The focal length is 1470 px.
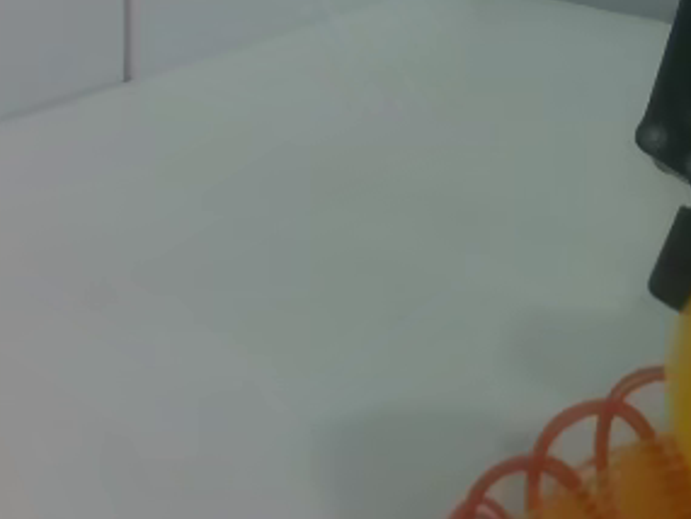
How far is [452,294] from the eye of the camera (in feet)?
1.769

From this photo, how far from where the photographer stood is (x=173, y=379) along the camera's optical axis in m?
0.466

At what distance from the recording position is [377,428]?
1.465 ft

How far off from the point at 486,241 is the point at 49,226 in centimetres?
17.0

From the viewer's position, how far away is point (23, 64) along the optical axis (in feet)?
2.238

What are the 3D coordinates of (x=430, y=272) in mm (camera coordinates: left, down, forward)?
(-32, 5, 557)

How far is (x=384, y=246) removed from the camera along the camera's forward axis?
57.9 cm

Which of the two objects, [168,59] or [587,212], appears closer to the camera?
[587,212]

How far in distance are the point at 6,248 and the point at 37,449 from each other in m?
0.145

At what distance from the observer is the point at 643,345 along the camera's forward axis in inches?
20.11

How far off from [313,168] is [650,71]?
287 mm

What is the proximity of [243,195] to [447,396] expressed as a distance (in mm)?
183

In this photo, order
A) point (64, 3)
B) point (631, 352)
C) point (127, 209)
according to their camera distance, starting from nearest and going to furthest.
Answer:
point (631, 352) < point (127, 209) < point (64, 3)

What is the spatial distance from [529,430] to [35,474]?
5.75 inches

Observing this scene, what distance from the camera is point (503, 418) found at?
45.6 centimetres

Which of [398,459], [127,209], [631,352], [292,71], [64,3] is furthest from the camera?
[292,71]

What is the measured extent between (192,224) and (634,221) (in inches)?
7.36

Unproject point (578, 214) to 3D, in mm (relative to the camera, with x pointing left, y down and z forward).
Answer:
(-99, -19, 626)

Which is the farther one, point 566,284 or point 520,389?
point 566,284

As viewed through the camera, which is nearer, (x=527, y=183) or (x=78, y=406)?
(x=78, y=406)

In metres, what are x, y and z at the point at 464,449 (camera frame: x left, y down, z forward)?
(-0.035, 0.057, 0.437)

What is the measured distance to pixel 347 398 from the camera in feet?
1.514

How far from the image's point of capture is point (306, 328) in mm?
505
